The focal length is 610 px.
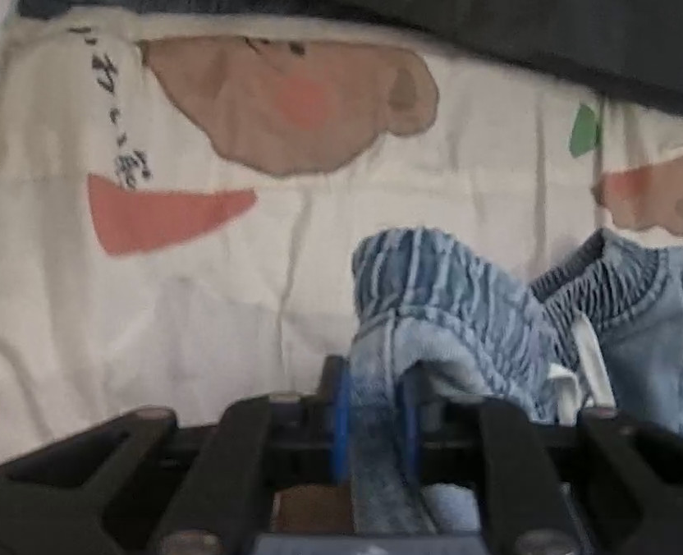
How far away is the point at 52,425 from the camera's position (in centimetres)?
24.2

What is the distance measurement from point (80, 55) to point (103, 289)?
0.374 ft

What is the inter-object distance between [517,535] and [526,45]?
423 mm

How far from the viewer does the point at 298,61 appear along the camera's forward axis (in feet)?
1.156

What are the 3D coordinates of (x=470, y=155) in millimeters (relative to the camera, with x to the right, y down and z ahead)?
(88, -82, 406)

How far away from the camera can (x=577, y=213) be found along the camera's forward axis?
446 millimetres

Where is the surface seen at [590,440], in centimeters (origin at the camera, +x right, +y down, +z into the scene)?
(3.8, 2.6, 8.7)

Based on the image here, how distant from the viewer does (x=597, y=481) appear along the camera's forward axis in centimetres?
8.2

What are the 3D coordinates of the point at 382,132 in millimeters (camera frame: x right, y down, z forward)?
(25, -89, 374)

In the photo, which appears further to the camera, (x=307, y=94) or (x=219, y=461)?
(x=307, y=94)

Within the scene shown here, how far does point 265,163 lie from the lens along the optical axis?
1.077 feet

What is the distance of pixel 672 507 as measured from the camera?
63 mm

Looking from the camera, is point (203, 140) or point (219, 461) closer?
point (219, 461)

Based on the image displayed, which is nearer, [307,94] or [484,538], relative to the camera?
[484,538]

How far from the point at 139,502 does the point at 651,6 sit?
17.70 inches

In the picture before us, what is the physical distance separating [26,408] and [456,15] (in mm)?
346

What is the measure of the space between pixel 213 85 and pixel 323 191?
0.086m

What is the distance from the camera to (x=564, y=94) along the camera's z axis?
472 mm

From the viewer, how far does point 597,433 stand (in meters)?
0.087

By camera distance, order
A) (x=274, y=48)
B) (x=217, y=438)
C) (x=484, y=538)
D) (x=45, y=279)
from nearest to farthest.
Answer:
(x=484, y=538), (x=217, y=438), (x=45, y=279), (x=274, y=48)

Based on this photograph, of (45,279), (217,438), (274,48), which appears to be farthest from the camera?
(274,48)

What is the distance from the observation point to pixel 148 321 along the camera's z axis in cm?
27.6

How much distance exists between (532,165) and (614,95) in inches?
5.12
